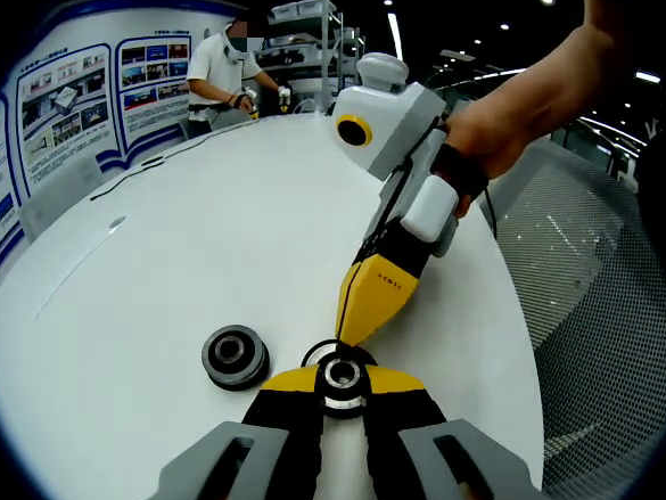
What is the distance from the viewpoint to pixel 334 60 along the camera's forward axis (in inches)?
86.53

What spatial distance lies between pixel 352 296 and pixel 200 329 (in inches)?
4.91

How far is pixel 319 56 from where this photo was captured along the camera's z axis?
1842mm

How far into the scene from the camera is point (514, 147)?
13.9 cm

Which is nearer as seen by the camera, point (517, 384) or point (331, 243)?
point (517, 384)

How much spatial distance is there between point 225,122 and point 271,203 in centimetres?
134.9

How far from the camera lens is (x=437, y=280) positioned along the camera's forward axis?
0.200m

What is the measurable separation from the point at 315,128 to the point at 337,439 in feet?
3.174

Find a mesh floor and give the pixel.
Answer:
[607,317]

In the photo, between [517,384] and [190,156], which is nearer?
[517,384]

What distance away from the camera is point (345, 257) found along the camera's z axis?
0.742ft

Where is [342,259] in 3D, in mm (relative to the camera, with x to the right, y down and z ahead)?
(8, 8, 225)

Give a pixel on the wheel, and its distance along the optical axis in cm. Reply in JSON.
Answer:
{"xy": [342, 378], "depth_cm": 12.6}

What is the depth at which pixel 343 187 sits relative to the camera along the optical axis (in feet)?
1.188

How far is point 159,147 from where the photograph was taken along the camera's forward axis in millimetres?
1747

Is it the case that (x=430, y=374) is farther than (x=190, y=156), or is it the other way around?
(x=190, y=156)

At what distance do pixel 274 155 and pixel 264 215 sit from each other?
30.5 cm

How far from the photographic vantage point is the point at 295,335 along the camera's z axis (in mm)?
159

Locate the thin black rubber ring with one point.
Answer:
(320, 349)

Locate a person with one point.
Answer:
(225, 67)

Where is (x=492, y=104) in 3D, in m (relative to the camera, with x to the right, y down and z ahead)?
(0.128, -0.119, 0.136)
